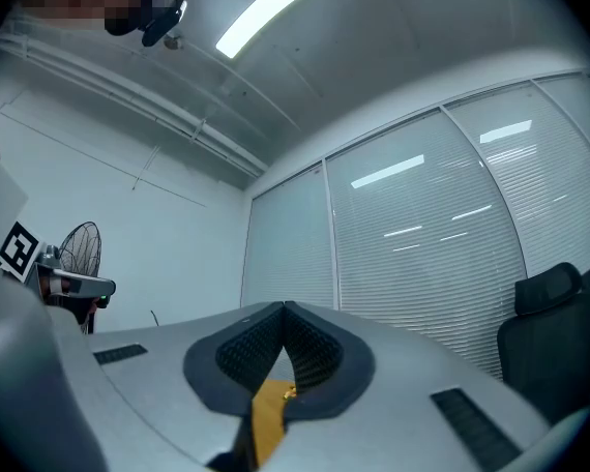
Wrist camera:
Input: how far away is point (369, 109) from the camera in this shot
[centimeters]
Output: 118.4 centimeters
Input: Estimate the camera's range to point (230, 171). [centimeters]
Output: 224.4 centimeters
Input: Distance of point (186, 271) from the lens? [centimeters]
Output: 142.1 centimeters
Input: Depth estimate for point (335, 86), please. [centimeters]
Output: 158.7 centimeters
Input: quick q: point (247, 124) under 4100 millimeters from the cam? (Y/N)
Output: Y
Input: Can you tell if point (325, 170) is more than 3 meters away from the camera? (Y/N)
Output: N
